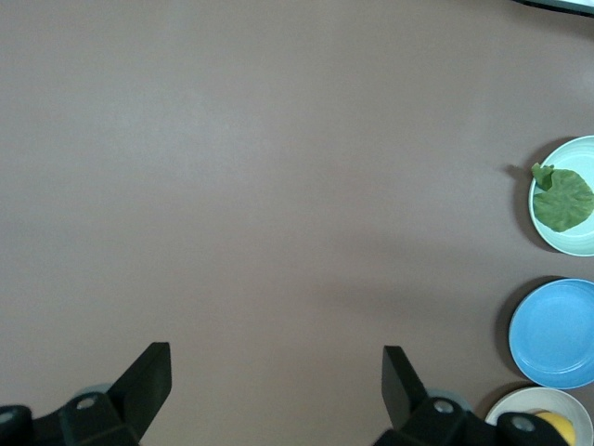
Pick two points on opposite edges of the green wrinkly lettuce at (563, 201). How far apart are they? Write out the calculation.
Real size ≈ 10.4 cm
Edges: (562, 169), (565, 230)
Size in the image = √((565 - 562)² + (230 - 169)²) = 61 px
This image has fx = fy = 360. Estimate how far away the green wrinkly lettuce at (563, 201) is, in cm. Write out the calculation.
Distance from the camera = focal length × real size / size in the image = 360 × 10.4 / 61 = 61.4 cm
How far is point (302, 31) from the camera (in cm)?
57.8
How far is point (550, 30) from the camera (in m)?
0.580
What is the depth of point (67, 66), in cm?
58.0
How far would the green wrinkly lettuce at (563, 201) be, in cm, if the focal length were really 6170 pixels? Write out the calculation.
Distance from the camera = focal length × real size / size in the image = 6170 × 10.4 / 61 = 1051.9 cm
